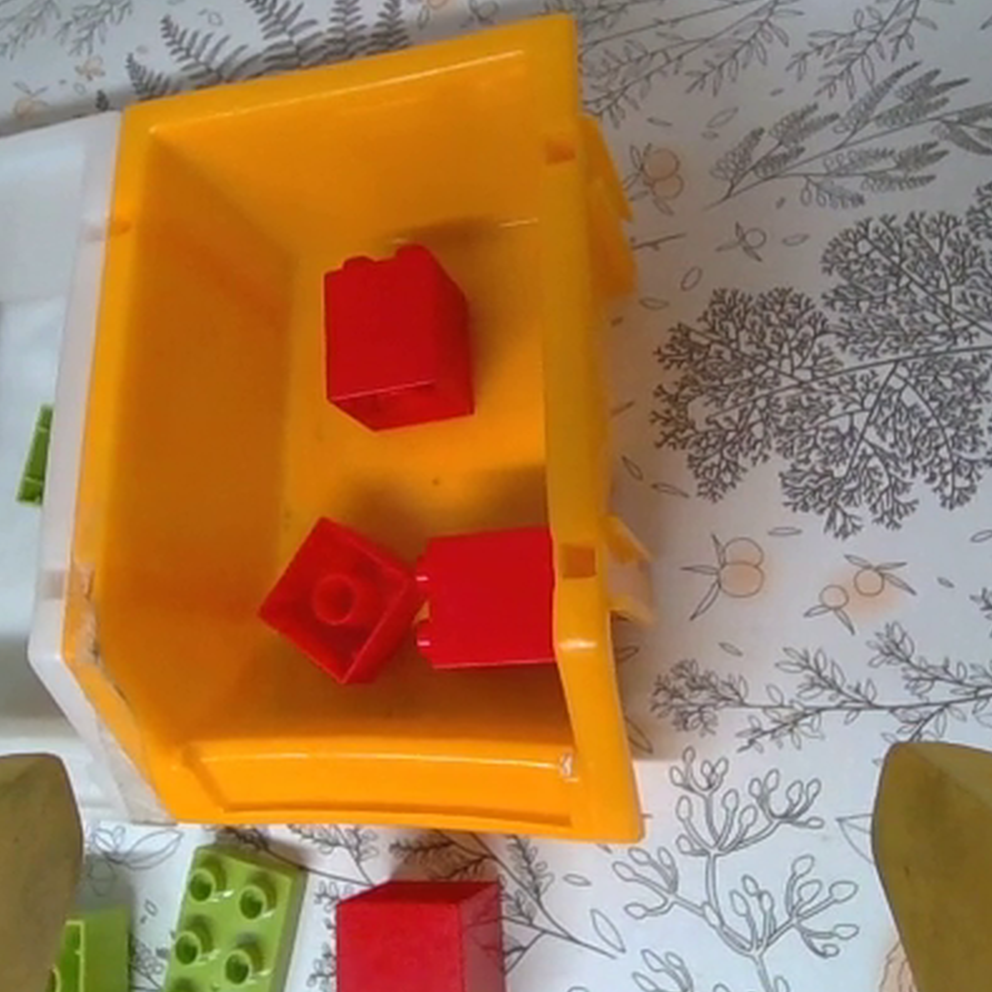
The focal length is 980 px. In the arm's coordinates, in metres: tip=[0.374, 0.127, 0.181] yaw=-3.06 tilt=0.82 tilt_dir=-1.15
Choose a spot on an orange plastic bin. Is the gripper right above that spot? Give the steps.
Orange plastic bin: at (207, 272)
Where the gripper would land: (700, 761)
Error right in the picture ≈ -0.112 m
Error up in the picture ≈ 0.129 m
Picture right, in the arm's axes = (cos(yaw), sin(yaw)) = (cos(-3.06), sin(-3.06)) = (-0.997, -0.082)
Picture up, in the arm's axes = (-sin(yaw), cos(yaw)) = (0.082, -0.997)
Move = error right × picture right + error up × picture up = -0.112 × (-0.997, -0.082) + 0.129 × (0.082, -0.997) = (0.122, -0.119) m
Goal = tip + move = (0.374, 0.127) + (0.122, -0.119) = (0.496, 0.008) m
Distance to move = √(0.122² + (-0.119)²) = 0.170 m
Lined up (within 0.02 m)? 0.170 ≥ 0.02, so no
